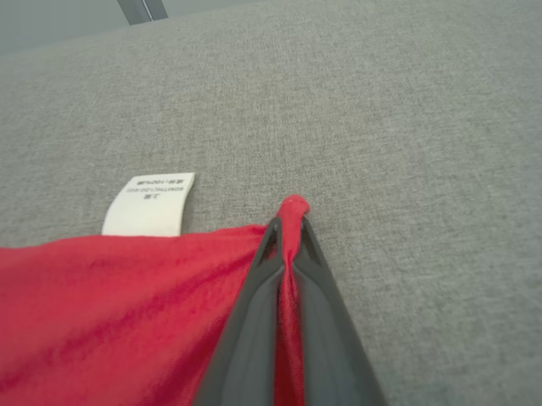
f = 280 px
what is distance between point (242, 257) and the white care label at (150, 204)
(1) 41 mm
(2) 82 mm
(1)
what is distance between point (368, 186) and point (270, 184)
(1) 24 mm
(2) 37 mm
(2)
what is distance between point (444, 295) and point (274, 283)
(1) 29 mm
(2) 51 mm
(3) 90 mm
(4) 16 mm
(2)
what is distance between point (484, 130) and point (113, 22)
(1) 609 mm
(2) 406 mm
(1)
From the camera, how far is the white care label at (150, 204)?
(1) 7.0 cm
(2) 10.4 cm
(2)
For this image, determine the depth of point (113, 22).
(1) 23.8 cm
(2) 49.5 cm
(2)
